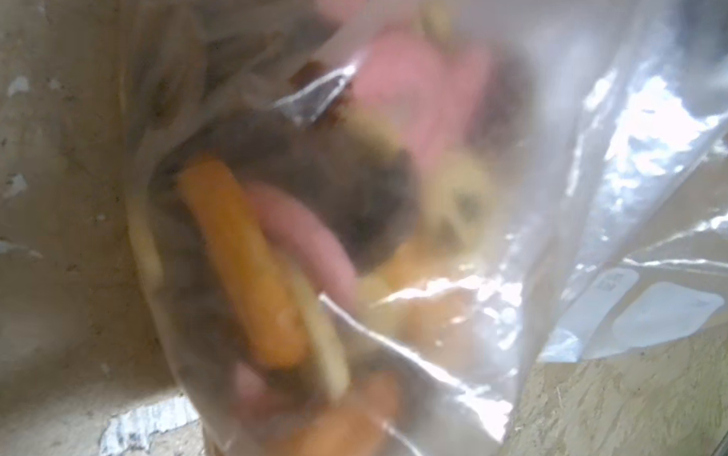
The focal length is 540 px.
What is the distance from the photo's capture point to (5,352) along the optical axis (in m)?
0.107

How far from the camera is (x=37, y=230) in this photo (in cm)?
11.1

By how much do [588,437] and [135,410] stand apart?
0.864 feet

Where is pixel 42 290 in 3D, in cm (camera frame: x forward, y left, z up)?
(11.2, 7.1, -1.3)

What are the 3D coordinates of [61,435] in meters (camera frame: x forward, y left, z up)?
(0.115, 0.069, -0.044)

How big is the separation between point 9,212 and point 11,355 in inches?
1.13

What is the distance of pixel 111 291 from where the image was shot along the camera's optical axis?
0.123m

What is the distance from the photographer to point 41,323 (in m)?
0.112

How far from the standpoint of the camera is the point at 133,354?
0.416 feet

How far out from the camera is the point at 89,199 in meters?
0.119

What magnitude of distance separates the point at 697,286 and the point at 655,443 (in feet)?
0.987

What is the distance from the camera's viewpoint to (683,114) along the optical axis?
0.324ft

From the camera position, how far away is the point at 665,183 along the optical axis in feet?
0.336

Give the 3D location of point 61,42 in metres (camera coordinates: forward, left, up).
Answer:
(0.114, 0.067, 0.038)

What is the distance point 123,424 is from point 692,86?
135mm

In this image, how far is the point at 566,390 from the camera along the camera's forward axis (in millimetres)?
289
